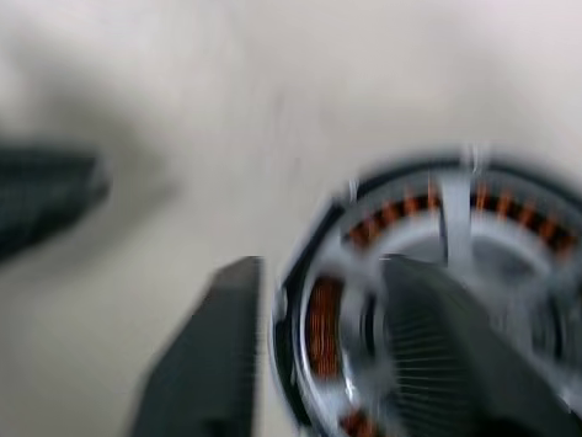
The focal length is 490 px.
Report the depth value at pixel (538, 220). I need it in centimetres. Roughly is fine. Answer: 11
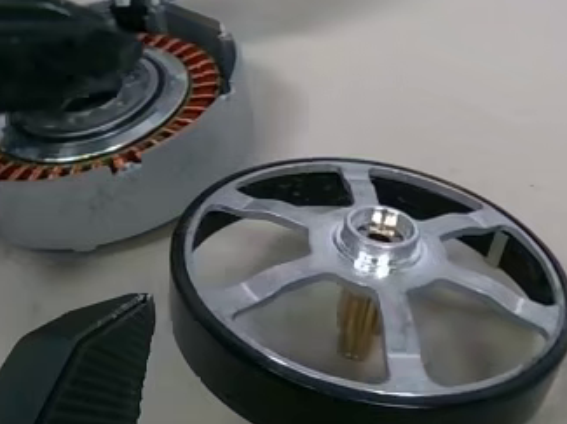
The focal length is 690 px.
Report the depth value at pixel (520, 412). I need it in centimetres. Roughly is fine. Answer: 12
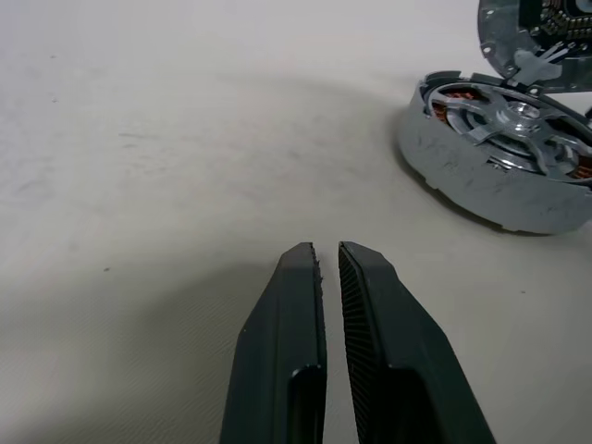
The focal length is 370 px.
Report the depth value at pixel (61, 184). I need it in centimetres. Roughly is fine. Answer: 13
